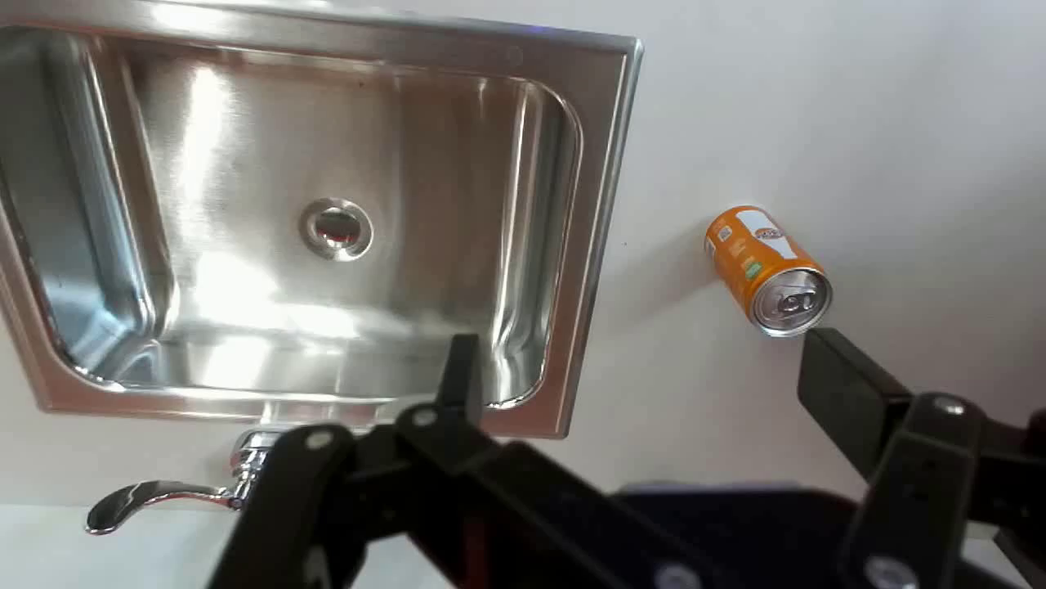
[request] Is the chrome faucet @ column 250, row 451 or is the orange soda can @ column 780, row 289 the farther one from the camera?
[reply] The chrome faucet.
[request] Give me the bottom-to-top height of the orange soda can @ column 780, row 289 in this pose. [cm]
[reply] Approximately 10.1 centimetres.
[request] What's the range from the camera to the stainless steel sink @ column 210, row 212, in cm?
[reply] Approximately 54.8 centimetres.
